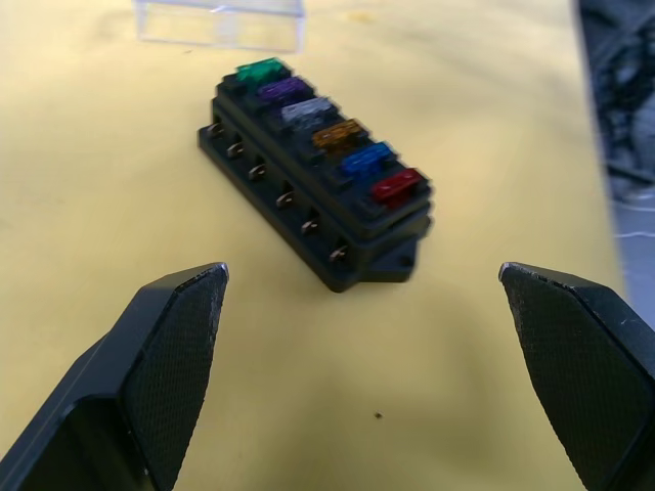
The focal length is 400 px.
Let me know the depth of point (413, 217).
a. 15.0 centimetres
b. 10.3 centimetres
a
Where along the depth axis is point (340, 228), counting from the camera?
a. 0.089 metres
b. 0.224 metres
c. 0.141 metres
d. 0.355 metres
c
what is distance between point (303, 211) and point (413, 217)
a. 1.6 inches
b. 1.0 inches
a
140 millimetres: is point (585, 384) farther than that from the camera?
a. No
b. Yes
a
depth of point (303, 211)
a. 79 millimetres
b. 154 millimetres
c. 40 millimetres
b
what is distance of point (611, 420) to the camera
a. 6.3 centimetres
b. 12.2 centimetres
a
